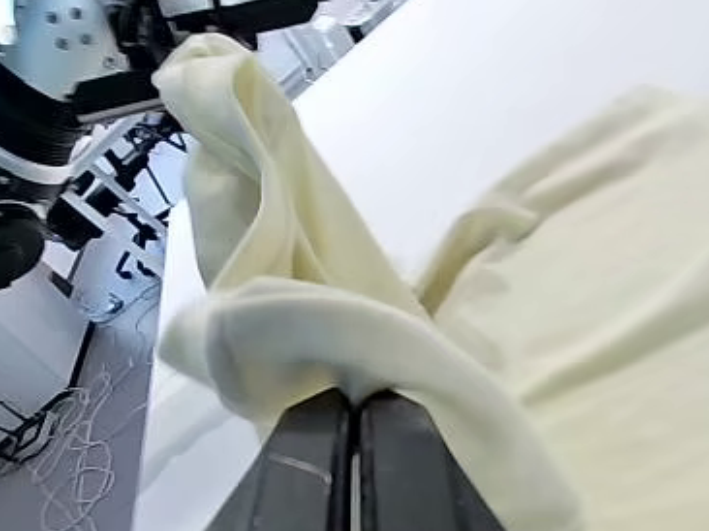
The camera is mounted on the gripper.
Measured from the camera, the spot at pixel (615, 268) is 0.257 meters away.
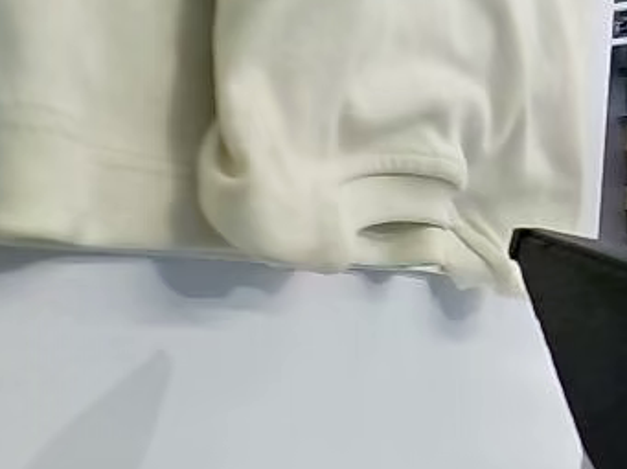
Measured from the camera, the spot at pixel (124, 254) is 0.112 meters away.
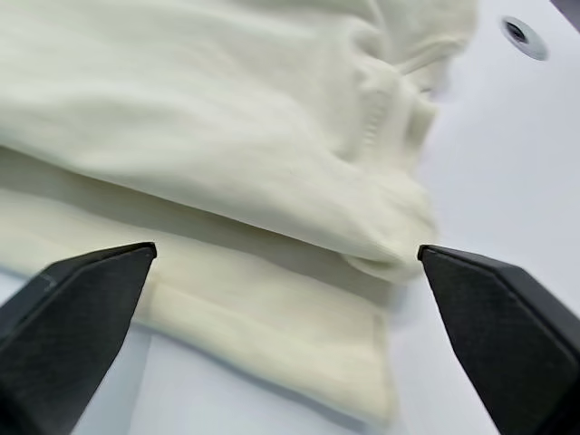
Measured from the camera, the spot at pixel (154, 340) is 0.107 meters away.
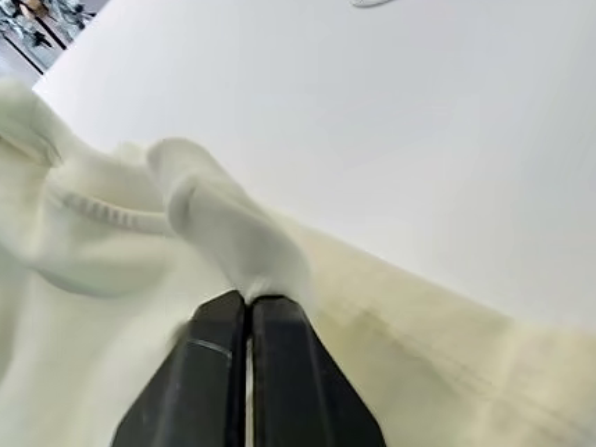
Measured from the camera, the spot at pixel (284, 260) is 0.100 meters away.
